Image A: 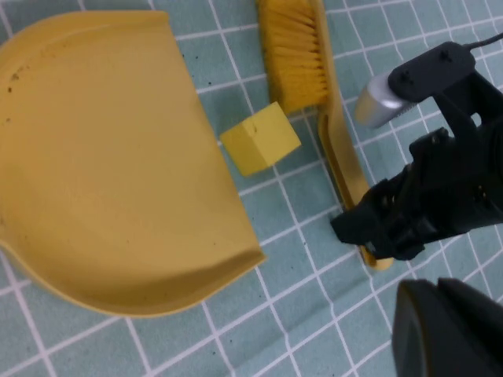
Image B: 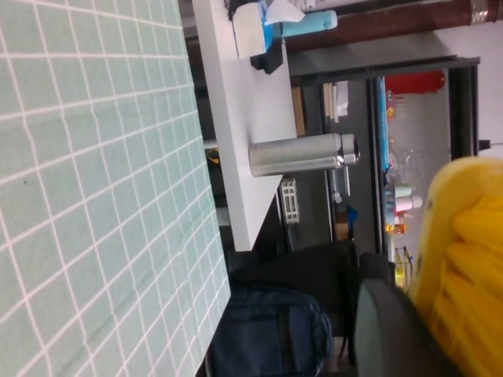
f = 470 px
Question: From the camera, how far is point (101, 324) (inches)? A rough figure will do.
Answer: 16 in

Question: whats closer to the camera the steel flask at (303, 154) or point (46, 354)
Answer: point (46, 354)

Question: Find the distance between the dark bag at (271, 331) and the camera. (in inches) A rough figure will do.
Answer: 61 in

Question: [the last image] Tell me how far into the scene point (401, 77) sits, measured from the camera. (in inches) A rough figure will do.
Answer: 102 in

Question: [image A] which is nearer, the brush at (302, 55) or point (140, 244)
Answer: point (140, 244)

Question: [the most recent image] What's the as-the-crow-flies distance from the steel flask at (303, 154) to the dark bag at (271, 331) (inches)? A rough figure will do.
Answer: 29 in

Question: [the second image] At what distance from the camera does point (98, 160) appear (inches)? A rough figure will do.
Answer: 17 in

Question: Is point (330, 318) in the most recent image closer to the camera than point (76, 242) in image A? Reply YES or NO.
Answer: NO

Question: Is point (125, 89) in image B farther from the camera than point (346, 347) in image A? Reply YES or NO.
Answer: YES

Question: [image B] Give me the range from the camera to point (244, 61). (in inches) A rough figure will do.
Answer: 44 in

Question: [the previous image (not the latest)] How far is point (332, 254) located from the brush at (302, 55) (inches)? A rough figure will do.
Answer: 6 in

